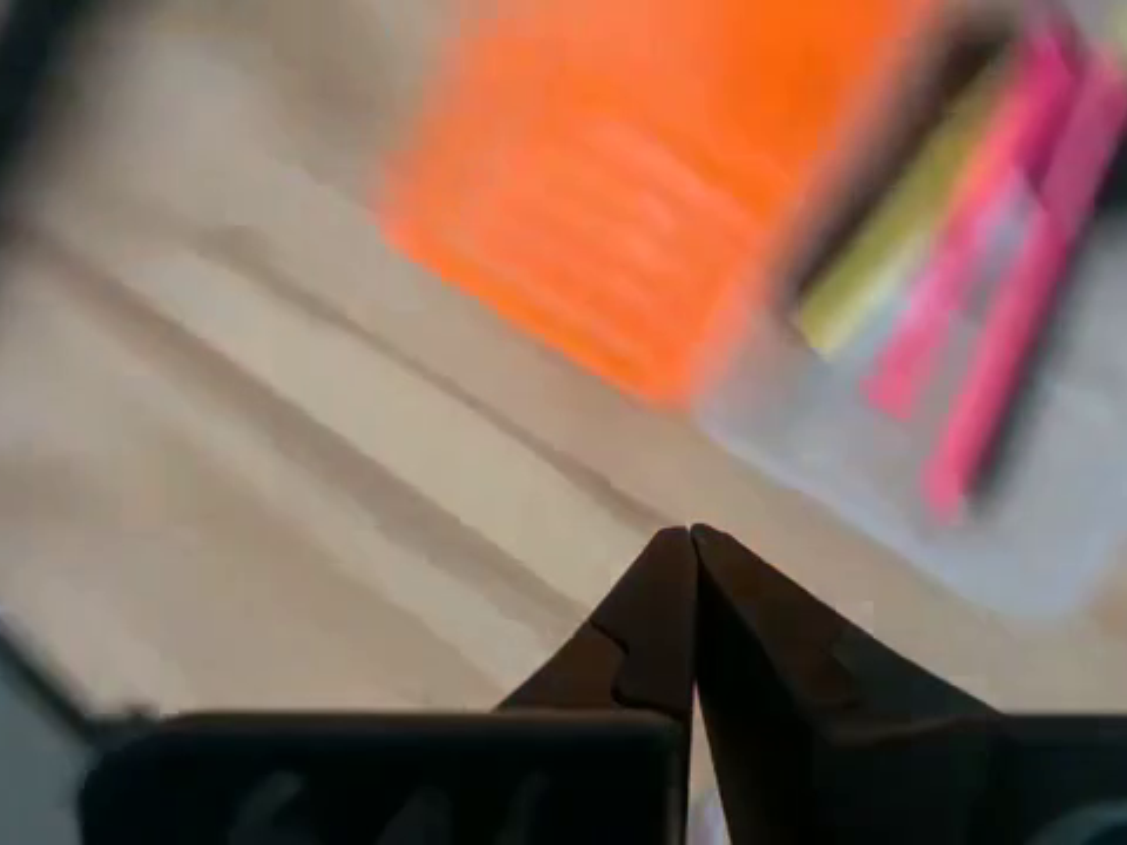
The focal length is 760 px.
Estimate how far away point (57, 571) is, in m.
0.38
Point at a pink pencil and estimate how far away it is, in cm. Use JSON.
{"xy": [1104, 106], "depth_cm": 25.1}
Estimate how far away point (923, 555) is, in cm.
25.9
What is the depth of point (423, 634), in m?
0.32
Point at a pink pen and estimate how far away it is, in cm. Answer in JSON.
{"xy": [1024, 125], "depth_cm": 25.8}
